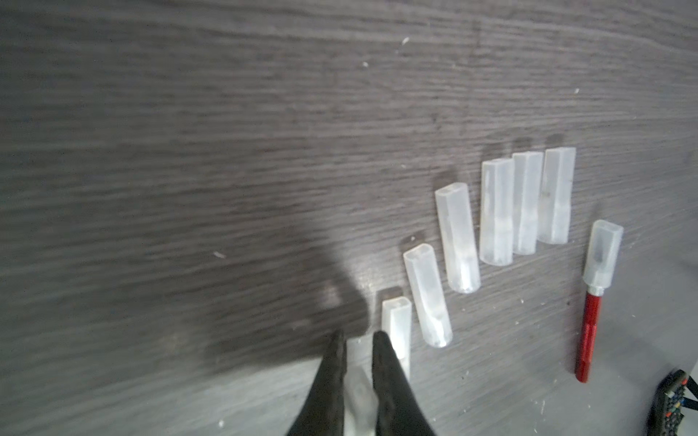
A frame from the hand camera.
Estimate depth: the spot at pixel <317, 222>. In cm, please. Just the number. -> 8
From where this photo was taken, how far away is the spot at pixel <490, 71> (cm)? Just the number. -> 8
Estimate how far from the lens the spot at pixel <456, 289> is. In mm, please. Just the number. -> 96
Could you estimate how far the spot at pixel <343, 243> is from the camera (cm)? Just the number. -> 8
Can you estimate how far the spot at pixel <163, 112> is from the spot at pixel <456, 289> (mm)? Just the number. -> 105
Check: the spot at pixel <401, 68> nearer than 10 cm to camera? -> yep
